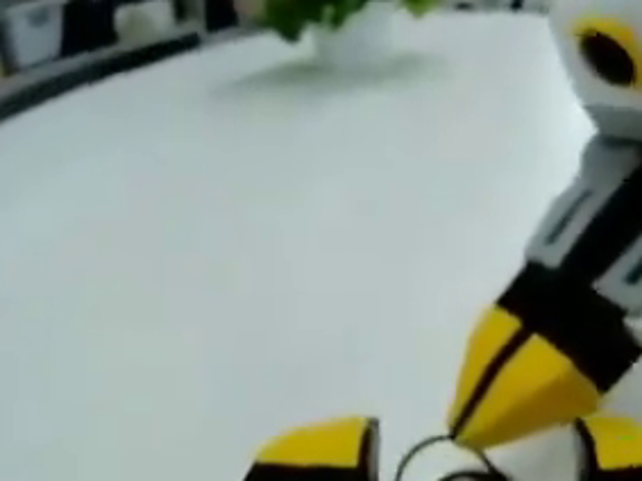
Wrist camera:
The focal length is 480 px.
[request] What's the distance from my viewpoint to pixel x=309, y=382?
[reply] Around 9.6 in.
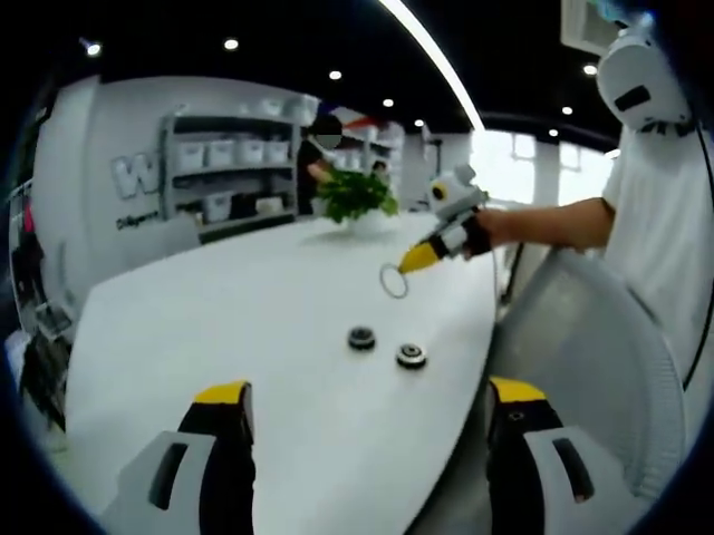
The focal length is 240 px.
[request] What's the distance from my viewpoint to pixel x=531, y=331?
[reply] Around 11.3 in.
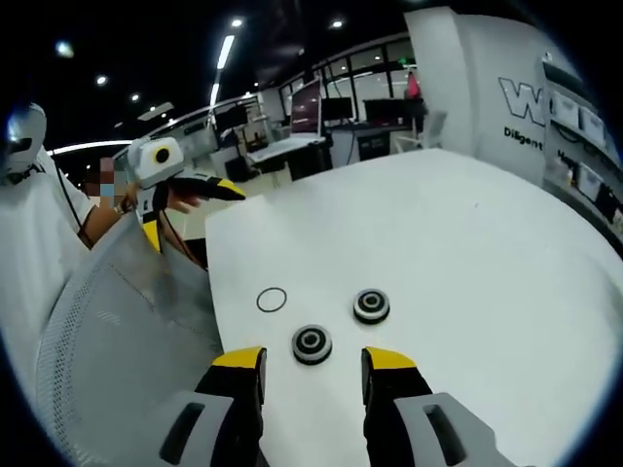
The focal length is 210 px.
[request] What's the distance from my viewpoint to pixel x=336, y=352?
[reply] Around 7.9 in.
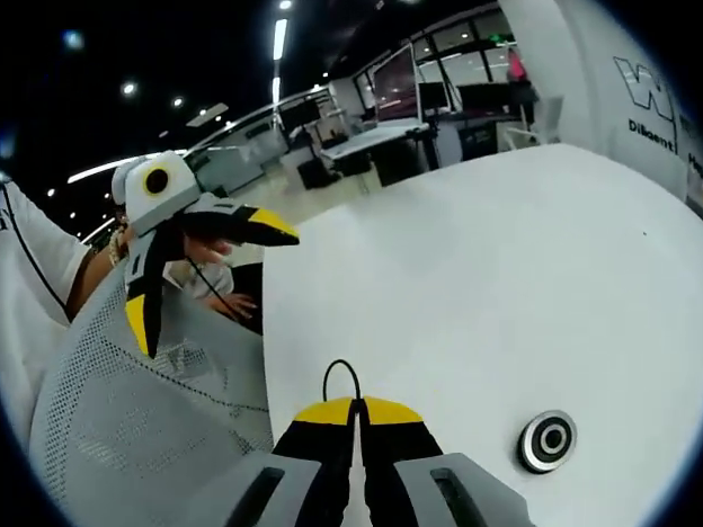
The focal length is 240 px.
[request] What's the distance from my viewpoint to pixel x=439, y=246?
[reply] Around 11.5 in.
